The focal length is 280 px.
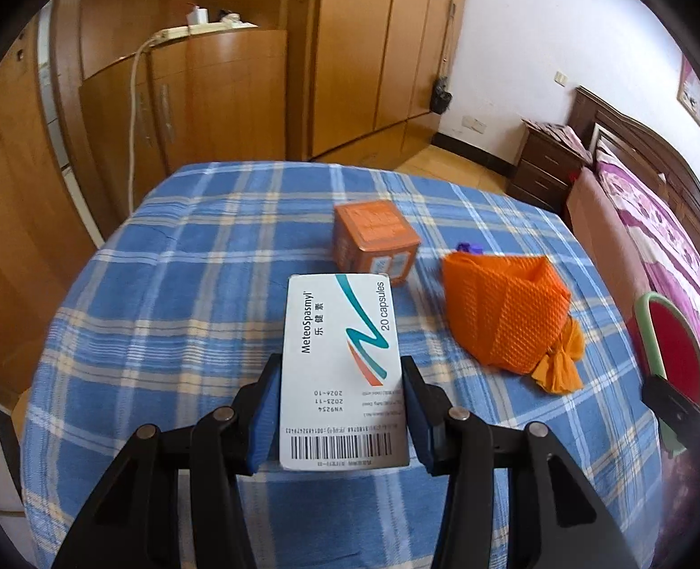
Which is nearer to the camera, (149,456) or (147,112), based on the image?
(149,456)

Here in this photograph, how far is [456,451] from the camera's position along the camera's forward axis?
63 mm

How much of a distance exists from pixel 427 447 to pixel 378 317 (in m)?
0.06

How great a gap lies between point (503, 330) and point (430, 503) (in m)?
0.11

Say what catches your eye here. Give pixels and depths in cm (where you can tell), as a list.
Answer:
- bed (652, 217)
- low cabinet (203, 97): 45.4 cm
- nightstand (545, 169): 131.6 cm
- white medicine box (342, 366): 10.5 cm
- blue plaid tablecloth (190, 272): 18.4 cm
- orange cube box (374, 240): 16.4 cm

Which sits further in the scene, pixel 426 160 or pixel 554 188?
pixel 426 160

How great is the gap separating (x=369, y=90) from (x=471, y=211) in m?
0.80

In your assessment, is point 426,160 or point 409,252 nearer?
point 409,252

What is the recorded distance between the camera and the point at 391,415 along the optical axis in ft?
0.31

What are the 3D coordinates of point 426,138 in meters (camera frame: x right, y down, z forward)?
(0.549, -1.037, 1.723)

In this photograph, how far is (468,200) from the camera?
1.004 feet

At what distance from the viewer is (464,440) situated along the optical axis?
0.06 m

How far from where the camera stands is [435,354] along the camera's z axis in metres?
0.17

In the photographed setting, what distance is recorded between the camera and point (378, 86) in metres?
0.85

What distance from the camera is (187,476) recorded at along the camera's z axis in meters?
0.10

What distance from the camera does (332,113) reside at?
0.73m

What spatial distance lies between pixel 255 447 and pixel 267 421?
1.6 cm

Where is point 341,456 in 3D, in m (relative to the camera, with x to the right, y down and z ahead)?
(-0.003, 0.062, 0.086)
